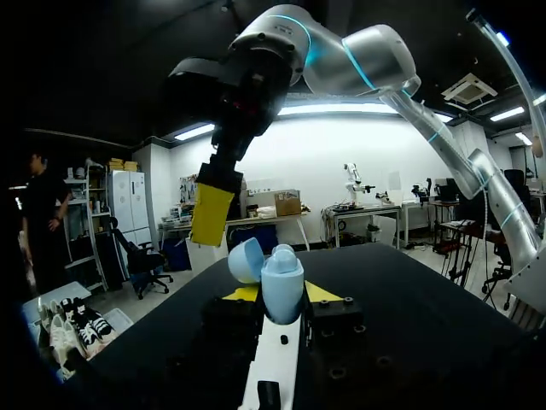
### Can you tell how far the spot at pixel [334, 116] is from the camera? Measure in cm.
I'd say 297.3 cm.

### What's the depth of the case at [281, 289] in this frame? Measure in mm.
83 mm, roughly.

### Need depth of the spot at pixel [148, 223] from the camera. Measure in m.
Maybe 2.743 m.

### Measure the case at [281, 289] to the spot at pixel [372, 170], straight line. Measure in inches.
roughly 131.6 in

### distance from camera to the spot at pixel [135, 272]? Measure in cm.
The spot at pixel [135, 272] sits about 164.9 cm away.

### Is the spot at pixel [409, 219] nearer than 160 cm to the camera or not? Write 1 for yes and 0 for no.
0

